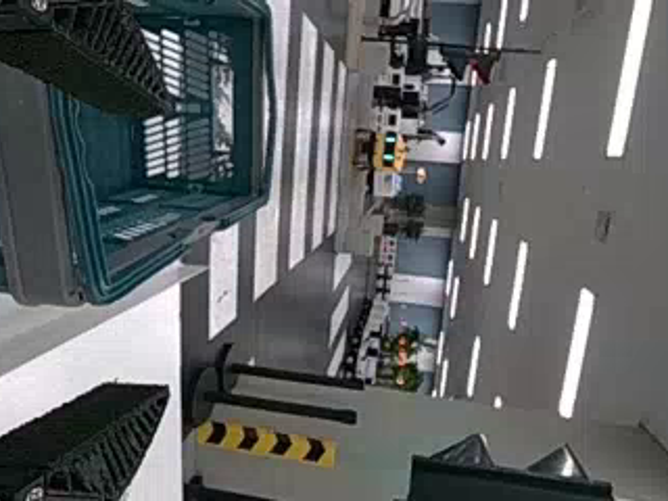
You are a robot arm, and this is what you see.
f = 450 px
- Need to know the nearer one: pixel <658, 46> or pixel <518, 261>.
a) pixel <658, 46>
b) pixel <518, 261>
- a
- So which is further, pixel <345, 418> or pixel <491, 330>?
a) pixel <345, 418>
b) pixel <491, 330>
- b
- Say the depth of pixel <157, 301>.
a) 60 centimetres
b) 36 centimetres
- a
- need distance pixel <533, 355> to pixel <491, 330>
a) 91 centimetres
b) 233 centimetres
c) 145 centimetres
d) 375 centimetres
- b
